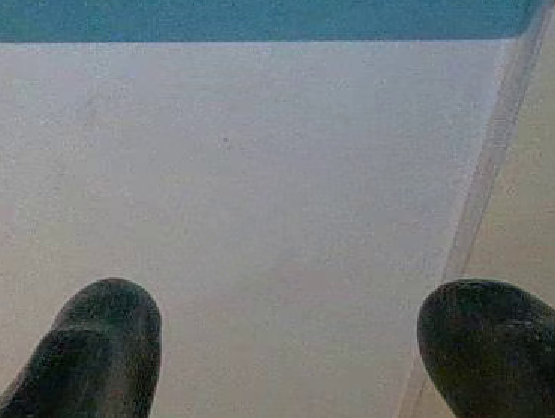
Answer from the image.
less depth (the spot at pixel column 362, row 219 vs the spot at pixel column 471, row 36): the spot at pixel column 471, row 36
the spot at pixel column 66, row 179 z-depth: 25.0 centimeters
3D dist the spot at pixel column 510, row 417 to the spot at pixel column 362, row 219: 18.2 centimeters
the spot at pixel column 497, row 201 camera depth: 25.0 centimeters
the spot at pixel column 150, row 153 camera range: 24.0 centimeters
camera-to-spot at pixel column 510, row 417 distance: 7.8 centimeters
